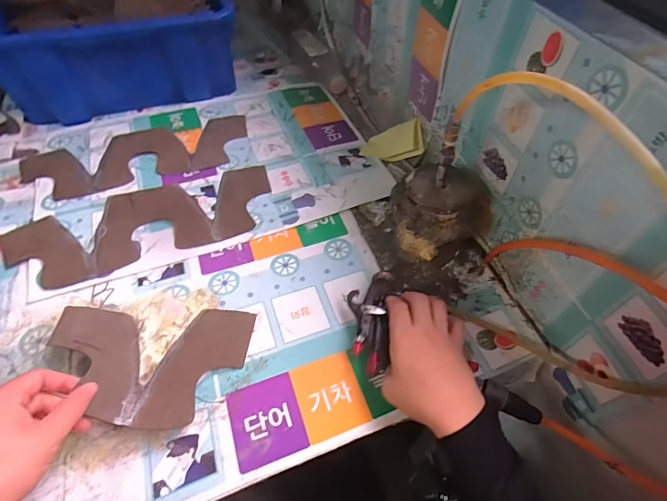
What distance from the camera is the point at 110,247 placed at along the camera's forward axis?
22.41 inches

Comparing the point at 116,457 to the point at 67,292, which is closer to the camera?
the point at 116,457

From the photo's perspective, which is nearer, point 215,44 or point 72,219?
point 72,219

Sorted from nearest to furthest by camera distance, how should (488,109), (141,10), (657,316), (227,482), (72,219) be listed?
(657,316)
(227,482)
(488,109)
(72,219)
(141,10)

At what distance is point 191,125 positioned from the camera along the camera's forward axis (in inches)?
29.65

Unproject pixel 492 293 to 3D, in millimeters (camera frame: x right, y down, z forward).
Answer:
(219, 58, 513)

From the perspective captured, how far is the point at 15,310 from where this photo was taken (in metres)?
0.517

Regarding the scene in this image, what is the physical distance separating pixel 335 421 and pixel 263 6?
1.061 m

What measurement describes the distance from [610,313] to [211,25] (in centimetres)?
75.1

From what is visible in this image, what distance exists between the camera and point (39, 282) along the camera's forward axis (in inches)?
21.07

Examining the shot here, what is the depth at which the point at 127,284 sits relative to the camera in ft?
1.757

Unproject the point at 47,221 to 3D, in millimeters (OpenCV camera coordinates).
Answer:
(-408, -41, 604)

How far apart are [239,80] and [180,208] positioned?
394 millimetres

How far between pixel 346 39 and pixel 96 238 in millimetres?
628

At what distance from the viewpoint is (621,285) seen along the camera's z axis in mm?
354

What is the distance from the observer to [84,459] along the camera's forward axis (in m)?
0.410

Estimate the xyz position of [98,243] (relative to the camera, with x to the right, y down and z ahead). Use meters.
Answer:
(-0.322, -0.009, 0.575)

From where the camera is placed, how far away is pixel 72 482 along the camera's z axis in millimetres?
398

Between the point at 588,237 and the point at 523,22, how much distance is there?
235 millimetres

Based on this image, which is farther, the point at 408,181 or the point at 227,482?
the point at 408,181

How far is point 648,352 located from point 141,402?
0.496m

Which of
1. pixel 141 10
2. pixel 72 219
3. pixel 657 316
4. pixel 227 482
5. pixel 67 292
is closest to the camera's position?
pixel 657 316

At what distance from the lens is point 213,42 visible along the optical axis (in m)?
0.734
